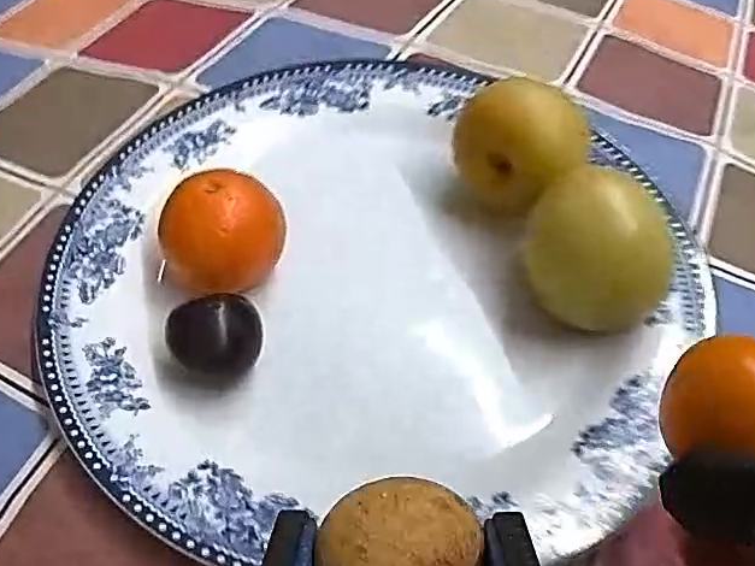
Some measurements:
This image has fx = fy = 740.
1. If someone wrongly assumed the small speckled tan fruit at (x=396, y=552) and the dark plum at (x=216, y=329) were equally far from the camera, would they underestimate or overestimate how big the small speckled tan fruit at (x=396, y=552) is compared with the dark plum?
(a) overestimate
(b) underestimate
a
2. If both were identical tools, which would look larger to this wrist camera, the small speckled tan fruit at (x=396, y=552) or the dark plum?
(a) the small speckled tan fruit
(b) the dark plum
a
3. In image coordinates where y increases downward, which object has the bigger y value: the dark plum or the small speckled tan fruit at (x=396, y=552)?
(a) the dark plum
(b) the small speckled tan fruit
b
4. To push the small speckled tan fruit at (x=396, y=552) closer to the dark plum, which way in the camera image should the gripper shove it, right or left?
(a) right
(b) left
b
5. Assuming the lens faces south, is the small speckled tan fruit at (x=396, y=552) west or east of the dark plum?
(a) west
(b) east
a
